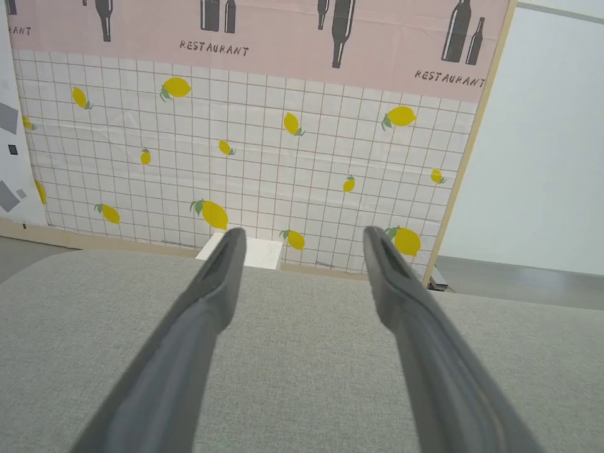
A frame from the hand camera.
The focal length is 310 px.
| closer one (the surface at column 370, row 41, the surface at column 263, row 241) | the surface at column 370, row 41 |
| depth reading for the surface at column 240, row 109 | 0.80 m |
| depth of the surface at column 368, row 167 | 0.85 m |
| spatial distance the surface at column 402, row 280 to the surface at column 263, row 241 | 0.88 m |
